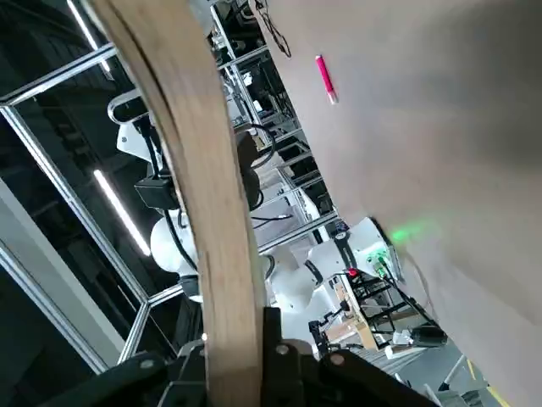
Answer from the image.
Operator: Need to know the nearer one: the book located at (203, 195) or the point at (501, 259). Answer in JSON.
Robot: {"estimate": "book located at (203, 195)"}
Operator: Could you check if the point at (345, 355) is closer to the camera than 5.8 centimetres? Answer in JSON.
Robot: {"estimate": false}
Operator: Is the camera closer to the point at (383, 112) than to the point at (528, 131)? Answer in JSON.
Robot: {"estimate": false}
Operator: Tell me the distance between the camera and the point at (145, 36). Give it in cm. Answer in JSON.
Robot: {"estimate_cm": 7.2}
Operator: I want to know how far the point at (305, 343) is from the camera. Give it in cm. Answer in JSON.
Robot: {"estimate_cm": 12.5}
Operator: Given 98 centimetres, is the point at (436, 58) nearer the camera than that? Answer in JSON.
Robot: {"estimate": true}
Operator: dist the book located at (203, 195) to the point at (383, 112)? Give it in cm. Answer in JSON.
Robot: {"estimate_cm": 63.2}
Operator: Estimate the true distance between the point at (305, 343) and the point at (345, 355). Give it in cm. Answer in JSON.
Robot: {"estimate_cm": 2.6}
